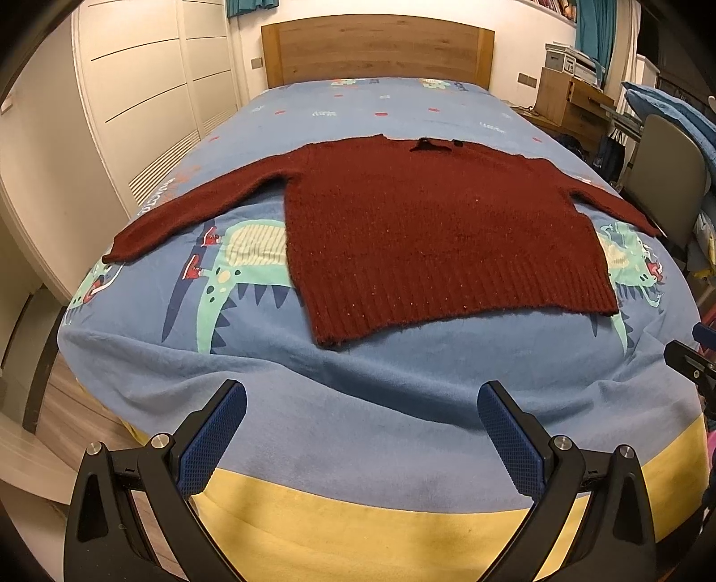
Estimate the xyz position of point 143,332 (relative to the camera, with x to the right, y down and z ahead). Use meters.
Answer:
(-0.279, 0.043, 0.278)

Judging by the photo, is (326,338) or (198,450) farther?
(326,338)

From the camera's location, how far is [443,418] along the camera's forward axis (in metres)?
0.231

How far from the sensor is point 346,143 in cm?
50.6

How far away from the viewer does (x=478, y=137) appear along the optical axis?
0.615m

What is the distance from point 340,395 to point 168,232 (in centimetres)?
39.6

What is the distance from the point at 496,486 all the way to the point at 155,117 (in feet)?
5.031

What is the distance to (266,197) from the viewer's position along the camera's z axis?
1.341ft

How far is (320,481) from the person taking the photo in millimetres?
184

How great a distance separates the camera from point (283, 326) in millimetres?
269

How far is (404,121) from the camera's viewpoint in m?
0.675

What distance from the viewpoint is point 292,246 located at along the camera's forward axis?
1.052 ft

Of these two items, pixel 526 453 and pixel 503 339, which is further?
pixel 503 339

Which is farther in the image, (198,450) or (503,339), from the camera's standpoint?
(503,339)

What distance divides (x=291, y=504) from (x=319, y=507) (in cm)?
2.1

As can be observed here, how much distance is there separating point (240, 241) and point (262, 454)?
0.277 meters

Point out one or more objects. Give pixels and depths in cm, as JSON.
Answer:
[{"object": "dark red sweater", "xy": [430, 233], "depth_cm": 32.7}, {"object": "bed", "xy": [358, 403], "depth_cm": 23.7}]

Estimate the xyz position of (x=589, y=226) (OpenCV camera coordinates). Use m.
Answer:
(0.369, -0.117, 0.315)
